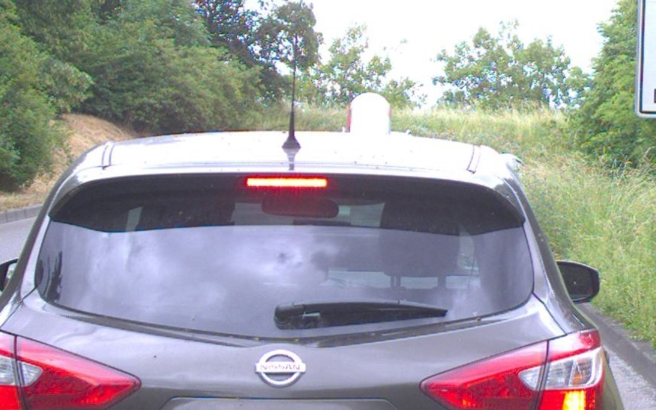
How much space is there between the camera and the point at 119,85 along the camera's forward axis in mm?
71428

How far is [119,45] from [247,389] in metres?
66.6

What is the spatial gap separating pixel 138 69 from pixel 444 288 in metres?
65.5

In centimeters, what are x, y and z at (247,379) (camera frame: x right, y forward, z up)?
(-19, 609, -40)

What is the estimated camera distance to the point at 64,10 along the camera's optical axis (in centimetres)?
6138

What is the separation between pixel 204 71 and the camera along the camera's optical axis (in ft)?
239

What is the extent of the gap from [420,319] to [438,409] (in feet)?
1.00

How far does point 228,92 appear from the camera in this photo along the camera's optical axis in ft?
238

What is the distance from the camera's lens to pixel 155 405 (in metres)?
6.07

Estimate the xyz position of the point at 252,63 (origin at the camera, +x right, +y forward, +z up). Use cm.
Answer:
(-214, 7421, 400)

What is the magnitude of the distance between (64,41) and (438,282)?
5574 centimetres

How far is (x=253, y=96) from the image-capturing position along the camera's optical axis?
75670 millimetres

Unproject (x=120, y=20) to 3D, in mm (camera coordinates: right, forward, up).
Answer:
(-5703, 71978, 5033)

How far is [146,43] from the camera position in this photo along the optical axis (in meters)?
71.9

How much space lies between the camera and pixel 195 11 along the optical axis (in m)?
74.5

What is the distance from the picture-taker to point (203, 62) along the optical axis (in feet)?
238
